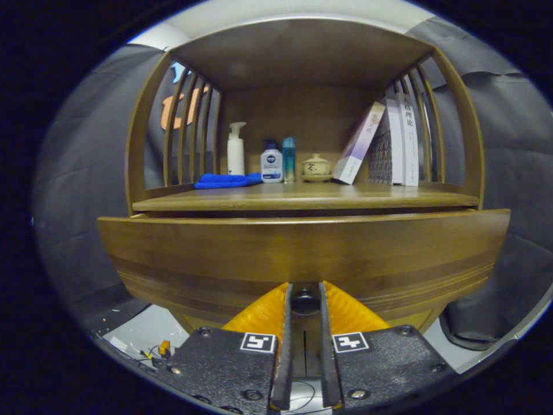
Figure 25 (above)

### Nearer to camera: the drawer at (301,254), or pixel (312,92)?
drawer at (301,254)

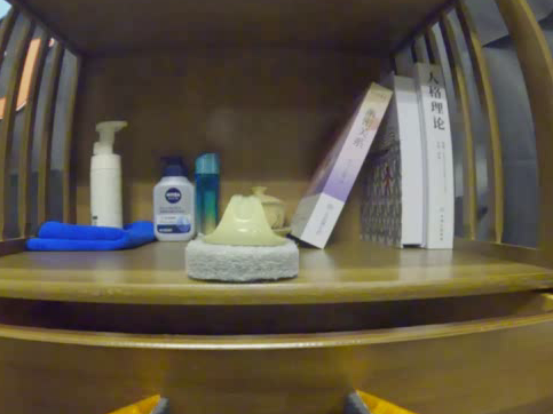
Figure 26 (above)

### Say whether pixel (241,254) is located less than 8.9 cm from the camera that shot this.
no

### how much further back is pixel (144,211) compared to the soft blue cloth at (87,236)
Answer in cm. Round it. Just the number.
15

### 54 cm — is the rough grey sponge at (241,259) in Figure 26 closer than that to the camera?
yes

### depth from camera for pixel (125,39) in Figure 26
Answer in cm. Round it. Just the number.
51

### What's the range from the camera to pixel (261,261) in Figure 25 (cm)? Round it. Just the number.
15

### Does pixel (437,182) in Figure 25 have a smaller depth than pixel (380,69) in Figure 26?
yes

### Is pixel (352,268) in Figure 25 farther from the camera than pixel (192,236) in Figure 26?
no

